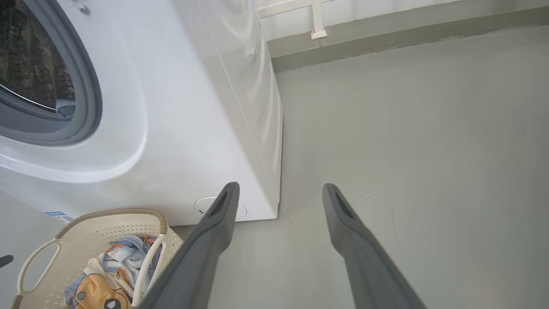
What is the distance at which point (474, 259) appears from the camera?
32.2 centimetres

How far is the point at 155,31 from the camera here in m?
0.19

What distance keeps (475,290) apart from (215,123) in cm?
45.1

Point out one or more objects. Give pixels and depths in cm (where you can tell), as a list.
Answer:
- grey gasket (88, 86): 24.1 cm
- bluish scrap (64, 107)
- white front-loading washing machine (193, 107): 24.8 cm

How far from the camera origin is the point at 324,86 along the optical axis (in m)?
0.78

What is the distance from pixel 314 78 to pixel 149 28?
2.381ft

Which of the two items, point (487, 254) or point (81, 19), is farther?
point (487, 254)

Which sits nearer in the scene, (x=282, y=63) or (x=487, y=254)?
(x=487, y=254)

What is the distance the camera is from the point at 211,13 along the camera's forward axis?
0.25 meters

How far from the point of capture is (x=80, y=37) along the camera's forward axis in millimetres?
201

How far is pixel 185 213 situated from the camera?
1.440ft

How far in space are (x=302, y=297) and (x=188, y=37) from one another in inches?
16.08

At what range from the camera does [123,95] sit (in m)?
0.24

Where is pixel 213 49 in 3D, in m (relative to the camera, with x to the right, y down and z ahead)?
(-0.071, -0.122, 0.244)

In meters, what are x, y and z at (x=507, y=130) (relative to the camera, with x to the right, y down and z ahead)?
(0.540, -0.053, 0.457)

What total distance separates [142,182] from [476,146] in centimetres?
69.1

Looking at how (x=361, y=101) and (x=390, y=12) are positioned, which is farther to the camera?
(x=390, y=12)

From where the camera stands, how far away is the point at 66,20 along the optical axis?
191 mm
